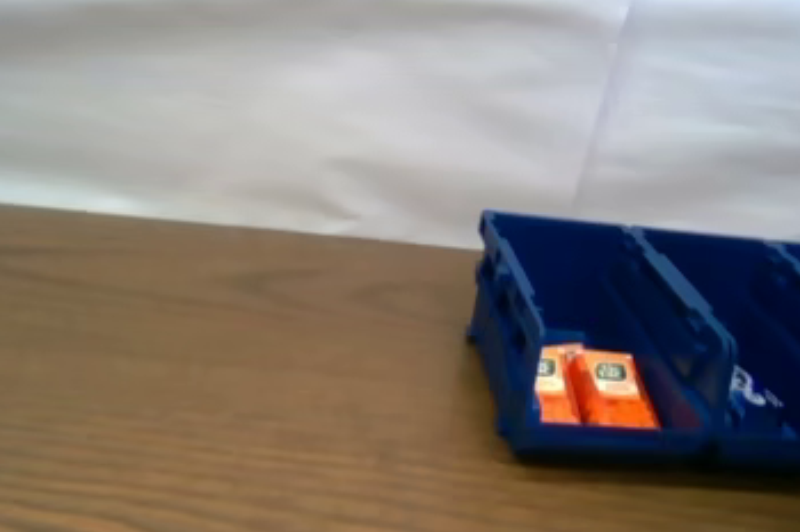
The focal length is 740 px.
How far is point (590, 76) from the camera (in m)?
0.547
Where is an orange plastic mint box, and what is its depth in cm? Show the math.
Pixel: (611, 393)
Edge pixels: (574, 389), (643, 389)
Apparent size = 643 − 574 = 69 px
Real size ≈ 3.8 cm
Depth = focal length × real size / apparent size = 740 × 3.8 / 69 = 40.8 cm
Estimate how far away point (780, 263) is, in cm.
46.6
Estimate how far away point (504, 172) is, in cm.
58.6
